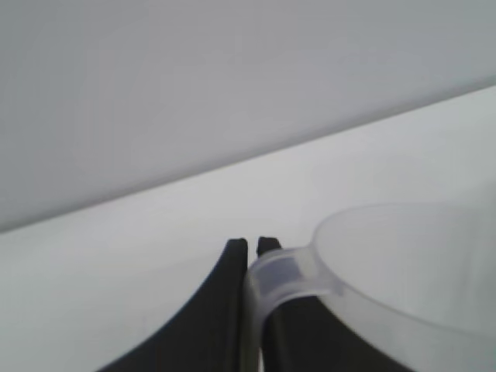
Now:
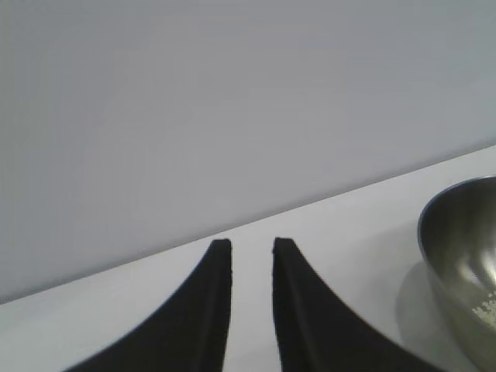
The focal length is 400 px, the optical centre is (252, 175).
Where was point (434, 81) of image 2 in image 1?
out of view
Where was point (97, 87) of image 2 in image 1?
out of view
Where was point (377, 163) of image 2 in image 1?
[483, 45]
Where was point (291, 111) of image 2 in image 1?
out of view
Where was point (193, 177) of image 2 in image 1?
[183, 64]
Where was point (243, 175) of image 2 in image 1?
[267, 61]
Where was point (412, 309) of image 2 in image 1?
out of view
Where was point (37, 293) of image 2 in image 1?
out of view
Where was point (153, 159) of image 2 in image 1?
[110, 28]
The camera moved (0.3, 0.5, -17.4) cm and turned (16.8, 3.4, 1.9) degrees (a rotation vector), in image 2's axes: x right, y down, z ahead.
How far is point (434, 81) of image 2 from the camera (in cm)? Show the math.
Same point in image 1: out of view, so can't triangulate
Depth by eye: about 50.5 cm
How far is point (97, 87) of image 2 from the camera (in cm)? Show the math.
Same point in image 1: out of view, so can't triangulate
Depth by eye: about 37.7 cm
